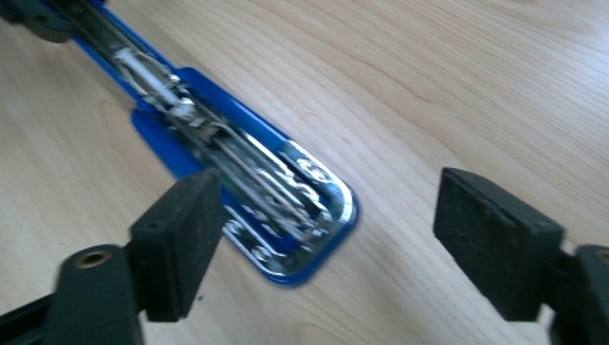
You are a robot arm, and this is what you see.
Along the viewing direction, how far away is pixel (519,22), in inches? It's 7.1 inches away.
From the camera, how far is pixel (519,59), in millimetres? Depth: 172 millimetres.
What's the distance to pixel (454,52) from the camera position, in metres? I'd estimate 0.178 metres.
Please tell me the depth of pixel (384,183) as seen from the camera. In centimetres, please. Around 15.7 centimetres.
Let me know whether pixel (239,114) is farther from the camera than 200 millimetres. no
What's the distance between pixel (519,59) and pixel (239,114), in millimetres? ~158 millimetres
